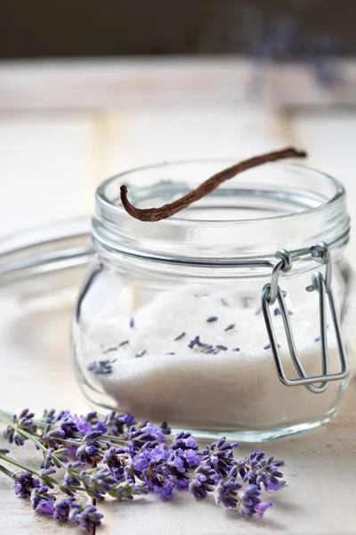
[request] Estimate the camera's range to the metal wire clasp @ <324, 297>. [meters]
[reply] Roughly 0.514 m from the viewpoint.
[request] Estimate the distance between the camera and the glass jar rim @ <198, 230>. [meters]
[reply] I'd estimate 0.503 m.
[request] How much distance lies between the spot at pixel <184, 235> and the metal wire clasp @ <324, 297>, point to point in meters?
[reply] Estimated: 0.060 m.
